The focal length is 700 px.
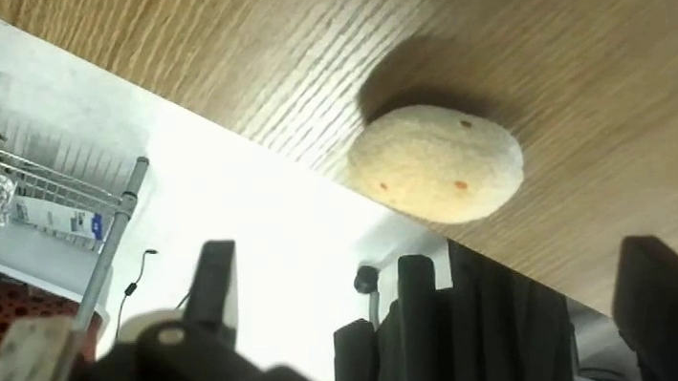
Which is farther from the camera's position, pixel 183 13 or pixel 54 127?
pixel 54 127

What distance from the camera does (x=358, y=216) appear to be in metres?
1.397

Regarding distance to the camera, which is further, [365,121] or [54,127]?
[54,127]

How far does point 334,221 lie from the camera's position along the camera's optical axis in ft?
4.649

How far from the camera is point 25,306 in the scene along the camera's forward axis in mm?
1289

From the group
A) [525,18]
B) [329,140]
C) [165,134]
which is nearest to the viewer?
[525,18]

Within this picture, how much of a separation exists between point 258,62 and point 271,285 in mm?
1423

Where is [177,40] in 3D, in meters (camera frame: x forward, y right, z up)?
(0.236, -0.055, 0.051)

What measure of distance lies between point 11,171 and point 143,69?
1.241m

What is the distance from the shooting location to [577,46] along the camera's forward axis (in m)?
0.221

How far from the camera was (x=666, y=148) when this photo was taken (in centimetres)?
25.0

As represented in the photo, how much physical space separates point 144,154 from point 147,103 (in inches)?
5.29

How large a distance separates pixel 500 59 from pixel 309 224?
47.98 inches

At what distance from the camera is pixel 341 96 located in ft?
0.815

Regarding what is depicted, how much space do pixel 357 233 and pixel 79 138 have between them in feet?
1.881

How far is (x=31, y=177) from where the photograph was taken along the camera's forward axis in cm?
136.8

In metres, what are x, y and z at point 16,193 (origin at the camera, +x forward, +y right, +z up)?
(1.344, -0.627, -0.006)

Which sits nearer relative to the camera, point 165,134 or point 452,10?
point 452,10

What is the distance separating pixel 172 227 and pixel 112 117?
317 millimetres

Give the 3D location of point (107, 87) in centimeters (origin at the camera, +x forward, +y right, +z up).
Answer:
(120.9, -40.4, 18.0)

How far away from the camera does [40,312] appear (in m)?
1.300

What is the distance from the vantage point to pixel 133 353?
0.112 metres

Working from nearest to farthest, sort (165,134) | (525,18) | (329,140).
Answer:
(525,18) → (329,140) → (165,134)
